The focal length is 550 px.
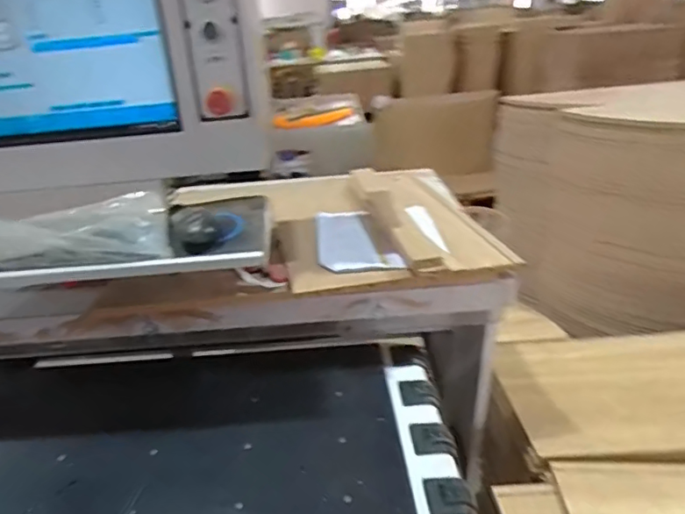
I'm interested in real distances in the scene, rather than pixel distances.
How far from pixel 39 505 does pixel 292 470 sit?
1.021 ft

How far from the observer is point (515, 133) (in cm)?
215.8

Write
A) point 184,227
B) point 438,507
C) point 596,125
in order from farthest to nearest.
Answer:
point 596,125 → point 184,227 → point 438,507

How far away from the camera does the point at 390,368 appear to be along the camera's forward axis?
87.7cm

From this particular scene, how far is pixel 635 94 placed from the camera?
2079mm

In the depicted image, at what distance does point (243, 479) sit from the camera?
65.5 cm

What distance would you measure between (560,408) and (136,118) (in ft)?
2.946

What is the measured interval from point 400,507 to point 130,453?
364 mm

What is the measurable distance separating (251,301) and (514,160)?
1.669 metres

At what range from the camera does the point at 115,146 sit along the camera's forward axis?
86.4cm

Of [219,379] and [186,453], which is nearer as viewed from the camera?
[186,453]

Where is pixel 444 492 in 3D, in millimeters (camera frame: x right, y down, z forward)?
(120, 281, 635)

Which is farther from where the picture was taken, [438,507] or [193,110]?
[193,110]

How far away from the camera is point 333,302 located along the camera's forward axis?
873 mm

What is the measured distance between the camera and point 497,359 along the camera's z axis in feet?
3.894

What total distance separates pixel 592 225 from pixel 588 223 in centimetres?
1.7

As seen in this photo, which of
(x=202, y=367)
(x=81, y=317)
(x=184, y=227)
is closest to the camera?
(x=184, y=227)

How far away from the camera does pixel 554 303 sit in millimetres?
2040

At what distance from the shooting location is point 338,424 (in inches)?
29.71

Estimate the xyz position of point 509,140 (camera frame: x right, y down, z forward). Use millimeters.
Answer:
(629, -433, 2204)

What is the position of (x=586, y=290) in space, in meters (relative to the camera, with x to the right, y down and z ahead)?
(0.850, 0.127, 1.983)

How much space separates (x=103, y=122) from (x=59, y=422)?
510 mm

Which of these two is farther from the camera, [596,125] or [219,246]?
[596,125]
